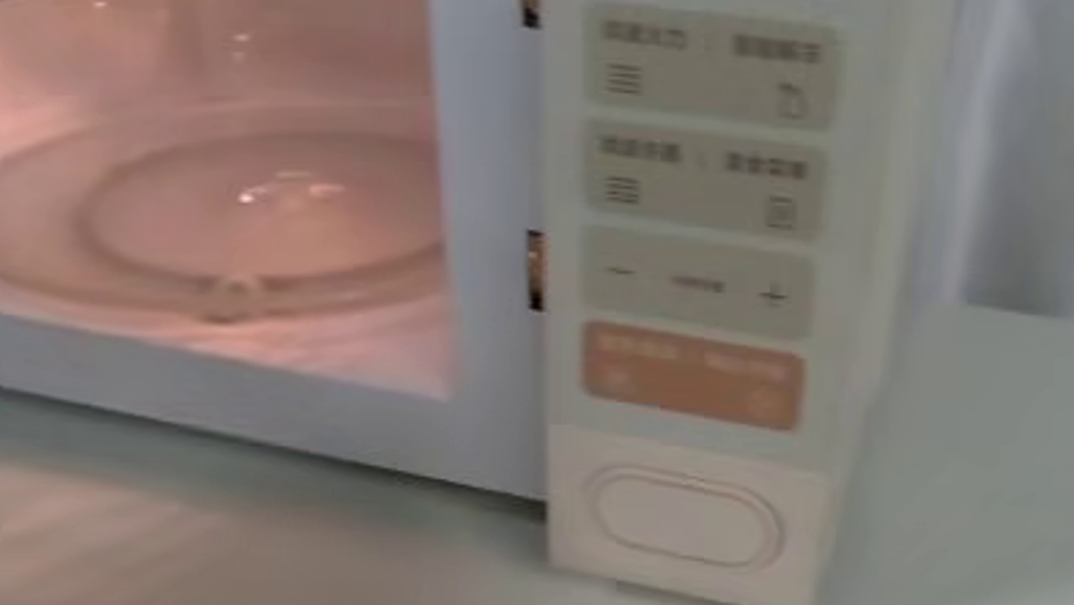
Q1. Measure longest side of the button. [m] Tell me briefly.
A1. close to 0.057 meters

